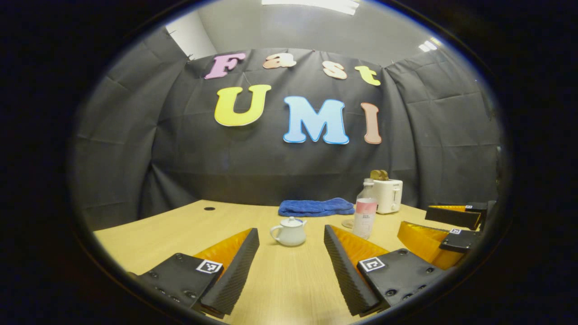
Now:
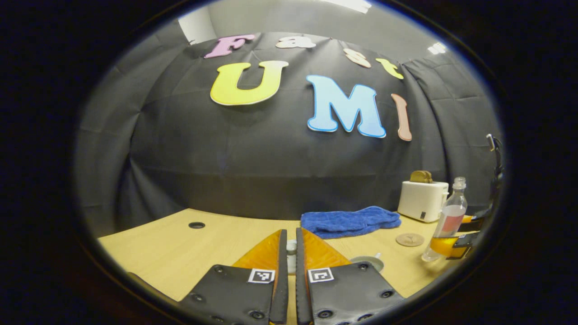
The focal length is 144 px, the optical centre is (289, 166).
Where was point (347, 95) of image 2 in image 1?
[316, 111]
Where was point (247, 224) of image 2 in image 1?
[242, 207]
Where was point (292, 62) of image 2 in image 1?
[276, 84]
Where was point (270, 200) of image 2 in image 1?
[259, 191]
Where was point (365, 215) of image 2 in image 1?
[327, 204]
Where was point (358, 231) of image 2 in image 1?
[316, 214]
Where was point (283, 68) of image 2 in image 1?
[267, 92]
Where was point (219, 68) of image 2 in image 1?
[218, 92]
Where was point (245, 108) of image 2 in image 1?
[241, 127]
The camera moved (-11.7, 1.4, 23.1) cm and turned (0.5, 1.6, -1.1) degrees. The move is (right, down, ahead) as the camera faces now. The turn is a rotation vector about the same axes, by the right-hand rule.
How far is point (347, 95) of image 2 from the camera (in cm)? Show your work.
Match in image 1: (316, 111)
Lens distortion: too large to triangulate
Estimated depth ≈ 55.8 cm
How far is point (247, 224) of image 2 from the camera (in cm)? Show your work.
Match in image 1: (242, 207)
Lens distortion: too large to triangulate
Estimated depth ≈ 44.8 cm
